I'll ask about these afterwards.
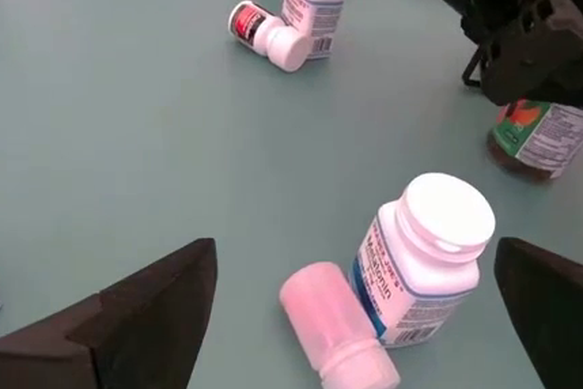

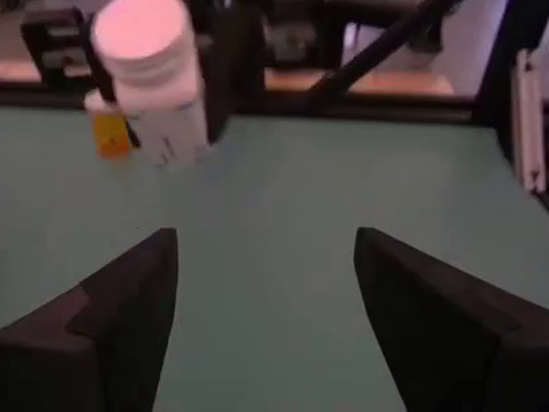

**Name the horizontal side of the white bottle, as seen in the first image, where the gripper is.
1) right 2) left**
2

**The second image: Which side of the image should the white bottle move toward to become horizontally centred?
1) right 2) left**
1

